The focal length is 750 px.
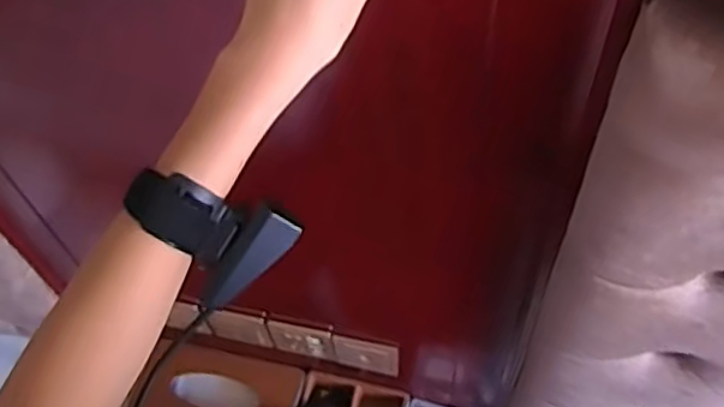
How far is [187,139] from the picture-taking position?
1.360 ft

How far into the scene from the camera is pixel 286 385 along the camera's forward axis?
111.7cm

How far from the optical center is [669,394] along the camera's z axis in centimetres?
77.7

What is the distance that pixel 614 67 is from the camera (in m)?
0.468

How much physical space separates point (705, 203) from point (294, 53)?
0.282 meters

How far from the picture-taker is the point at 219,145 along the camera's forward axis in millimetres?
409

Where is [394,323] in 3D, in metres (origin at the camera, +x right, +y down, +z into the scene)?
(0.052, 0.192, 1.192)

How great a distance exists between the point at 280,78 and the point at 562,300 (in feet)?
1.296

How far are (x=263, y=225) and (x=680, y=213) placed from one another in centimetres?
27.7

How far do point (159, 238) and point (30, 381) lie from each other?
0.320 ft

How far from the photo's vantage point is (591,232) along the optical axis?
585mm

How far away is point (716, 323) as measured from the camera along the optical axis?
62.3cm

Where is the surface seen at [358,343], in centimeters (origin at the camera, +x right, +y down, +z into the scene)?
(-0.5, 18.6, 98.8)

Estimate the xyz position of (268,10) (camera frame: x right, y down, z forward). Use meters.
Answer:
(-0.051, -0.104, 0.409)

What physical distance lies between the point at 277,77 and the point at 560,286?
38.3 cm

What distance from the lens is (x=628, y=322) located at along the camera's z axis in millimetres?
647

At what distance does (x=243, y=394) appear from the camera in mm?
1114
